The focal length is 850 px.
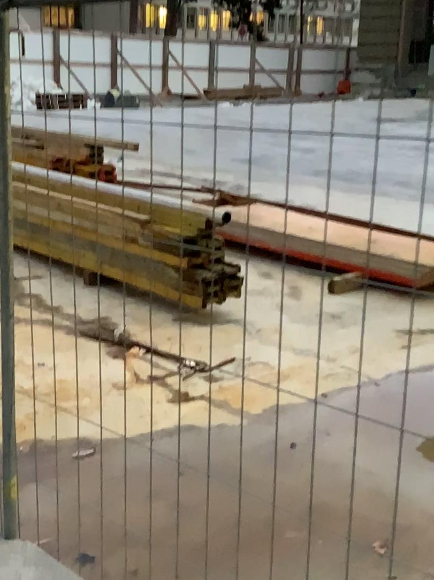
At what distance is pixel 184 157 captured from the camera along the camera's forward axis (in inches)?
80.2

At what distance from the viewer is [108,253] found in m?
2.31

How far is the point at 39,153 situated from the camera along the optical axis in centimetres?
237

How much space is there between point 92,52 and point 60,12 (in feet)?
0.55

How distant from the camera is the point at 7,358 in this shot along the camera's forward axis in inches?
102

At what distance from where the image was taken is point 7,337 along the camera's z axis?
2572 millimetres

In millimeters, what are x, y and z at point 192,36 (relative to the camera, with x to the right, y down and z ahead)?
(-57, -581, 1961)

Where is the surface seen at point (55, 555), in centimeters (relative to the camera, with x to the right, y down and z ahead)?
(-61, 100, 319)

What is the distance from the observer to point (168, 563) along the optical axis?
2.94 metres

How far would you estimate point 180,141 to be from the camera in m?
2.04

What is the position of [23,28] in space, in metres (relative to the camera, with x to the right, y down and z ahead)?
(-0.53, -0.72, 2.33)

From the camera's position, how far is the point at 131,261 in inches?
89.0

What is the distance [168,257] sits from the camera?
217 centimetres
